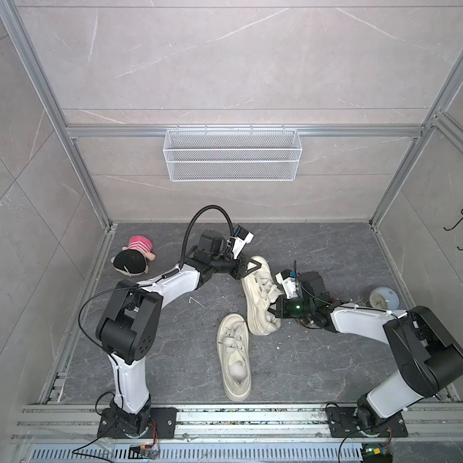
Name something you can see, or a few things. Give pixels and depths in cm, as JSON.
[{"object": "pink plush doll", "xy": [134, 257], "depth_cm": 100.1}, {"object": "aluminium front rail", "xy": [46, 432], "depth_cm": 74.4}, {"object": "white wire mesh basket", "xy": [185, 160], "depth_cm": 95.6}]
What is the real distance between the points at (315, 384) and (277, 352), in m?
0.137
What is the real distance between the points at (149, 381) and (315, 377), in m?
0.491
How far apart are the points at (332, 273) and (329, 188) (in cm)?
34.2
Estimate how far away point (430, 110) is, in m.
0.896
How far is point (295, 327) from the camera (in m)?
0.926
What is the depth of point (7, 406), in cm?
73.2
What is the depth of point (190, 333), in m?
0.920
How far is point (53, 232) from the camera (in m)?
0.899
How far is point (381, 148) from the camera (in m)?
1.009
